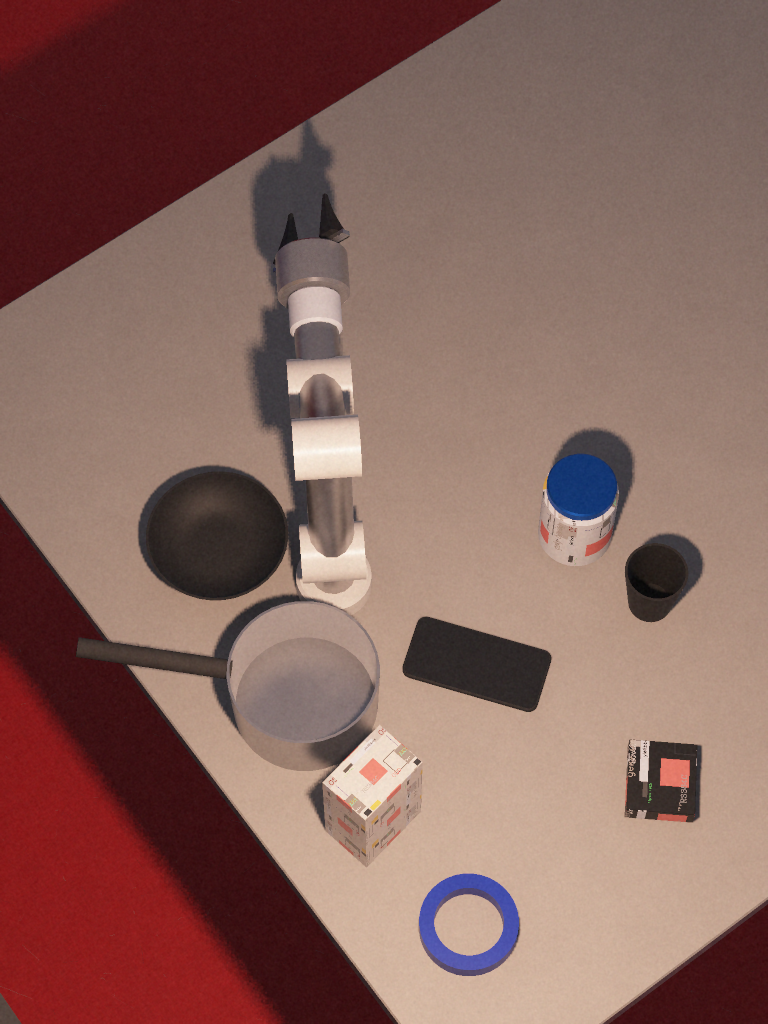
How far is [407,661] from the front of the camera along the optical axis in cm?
300.2

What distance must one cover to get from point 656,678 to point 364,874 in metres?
0.407

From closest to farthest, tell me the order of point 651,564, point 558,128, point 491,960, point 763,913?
point 491,960
point 651,564
point 558,128
point 763,913

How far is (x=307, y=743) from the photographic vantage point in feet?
9.407

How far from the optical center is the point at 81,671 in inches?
150.33

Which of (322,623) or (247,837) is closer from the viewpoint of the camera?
(322,623)

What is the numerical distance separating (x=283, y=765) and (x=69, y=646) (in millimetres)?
959

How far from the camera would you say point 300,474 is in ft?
9.217

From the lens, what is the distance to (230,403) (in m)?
3.157

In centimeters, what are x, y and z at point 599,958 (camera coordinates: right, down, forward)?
(23.5, 48.6, 285.8)

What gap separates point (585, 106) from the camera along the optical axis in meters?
3.343

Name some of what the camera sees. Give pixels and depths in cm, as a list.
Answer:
- bowl (217,535): 307.6 cm
- jar (578,510): 294.5 cm

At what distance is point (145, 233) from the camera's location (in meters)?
3.261

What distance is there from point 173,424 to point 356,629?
38.3 cm

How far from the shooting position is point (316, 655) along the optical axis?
301.0 cm

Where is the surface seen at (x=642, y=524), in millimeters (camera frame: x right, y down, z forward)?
(304, 15, 3086)

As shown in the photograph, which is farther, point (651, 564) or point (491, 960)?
point (651, 564)

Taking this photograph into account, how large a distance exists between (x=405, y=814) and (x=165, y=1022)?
862mm
